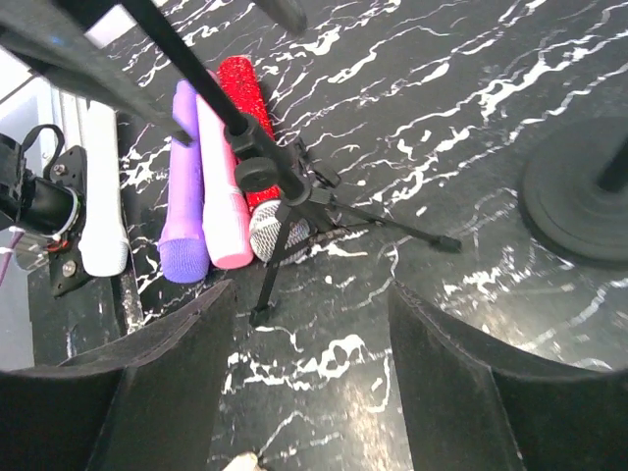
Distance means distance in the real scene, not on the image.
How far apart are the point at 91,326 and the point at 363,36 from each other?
1.384ft

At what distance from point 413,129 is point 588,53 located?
0.14 metres

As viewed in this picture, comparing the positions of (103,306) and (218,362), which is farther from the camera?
(103,306)

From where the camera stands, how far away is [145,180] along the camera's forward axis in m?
0.45

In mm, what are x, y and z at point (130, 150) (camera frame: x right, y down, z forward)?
(-227, -110, 474)

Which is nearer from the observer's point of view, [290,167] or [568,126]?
[290,167]

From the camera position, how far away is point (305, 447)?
0.29 meters

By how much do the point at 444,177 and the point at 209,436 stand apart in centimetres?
26.8

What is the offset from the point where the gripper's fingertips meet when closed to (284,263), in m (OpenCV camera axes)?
(-0.026, 0.002, 0.196)

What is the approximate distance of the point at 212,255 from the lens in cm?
33.6

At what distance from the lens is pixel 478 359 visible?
7.5 cm

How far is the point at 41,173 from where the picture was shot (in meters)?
0.54

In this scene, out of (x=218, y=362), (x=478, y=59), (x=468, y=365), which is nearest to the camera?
(x=468, y=365)

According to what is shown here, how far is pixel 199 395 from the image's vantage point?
105 mm

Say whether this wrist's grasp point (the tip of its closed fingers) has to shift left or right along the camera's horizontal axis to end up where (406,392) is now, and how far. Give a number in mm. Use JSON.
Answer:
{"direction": "right", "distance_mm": 30}

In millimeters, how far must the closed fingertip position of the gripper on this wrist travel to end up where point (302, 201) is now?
113

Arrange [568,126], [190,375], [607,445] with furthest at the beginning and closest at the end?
[568,126] > [190,375] > [607,445]

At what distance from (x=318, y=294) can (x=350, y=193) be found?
9.4cm

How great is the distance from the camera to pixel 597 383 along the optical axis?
42 millimetres

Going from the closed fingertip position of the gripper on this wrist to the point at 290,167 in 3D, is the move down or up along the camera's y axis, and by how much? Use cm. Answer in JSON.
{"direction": "up", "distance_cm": 6.4}

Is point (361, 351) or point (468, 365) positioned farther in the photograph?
point (361, 351)

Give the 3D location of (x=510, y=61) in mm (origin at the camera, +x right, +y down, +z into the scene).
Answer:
(167, -152, 324)

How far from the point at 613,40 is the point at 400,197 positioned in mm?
202

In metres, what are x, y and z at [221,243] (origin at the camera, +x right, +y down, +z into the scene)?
(-0.080, 0.004, 0.331)

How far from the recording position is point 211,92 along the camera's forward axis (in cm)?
16.8

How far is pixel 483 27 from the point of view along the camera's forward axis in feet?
1.12

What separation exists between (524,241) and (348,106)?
0.20 metres
